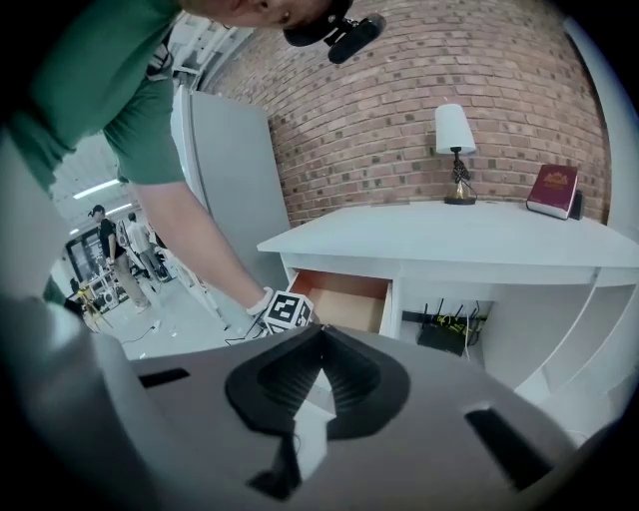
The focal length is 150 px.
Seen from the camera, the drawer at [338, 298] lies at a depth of 0.469 m.
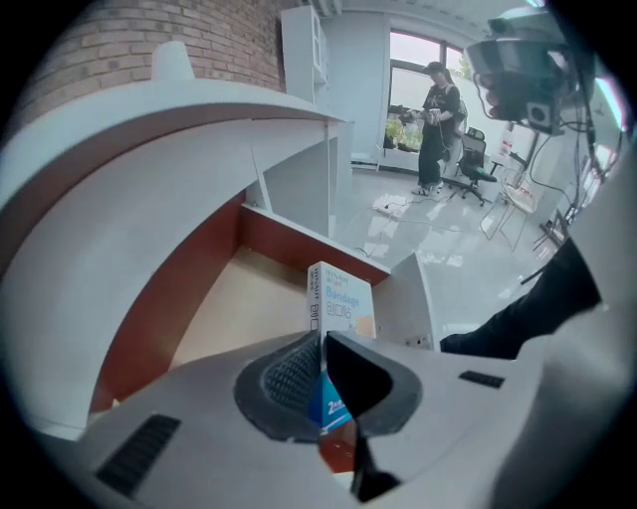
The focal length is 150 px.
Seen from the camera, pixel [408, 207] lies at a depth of 1.376 m.
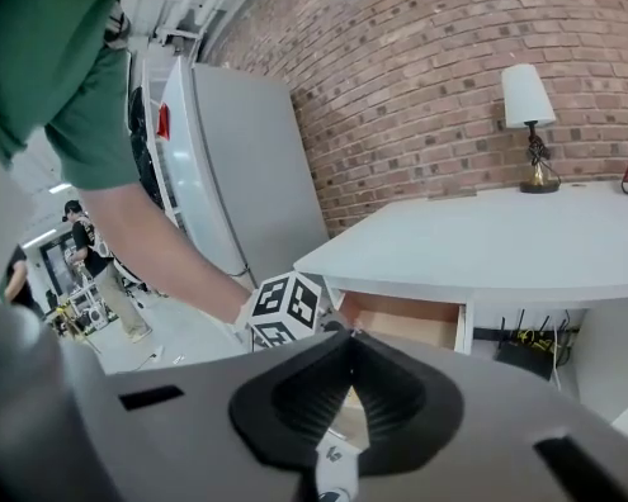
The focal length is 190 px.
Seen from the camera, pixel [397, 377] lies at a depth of 0.066 m.
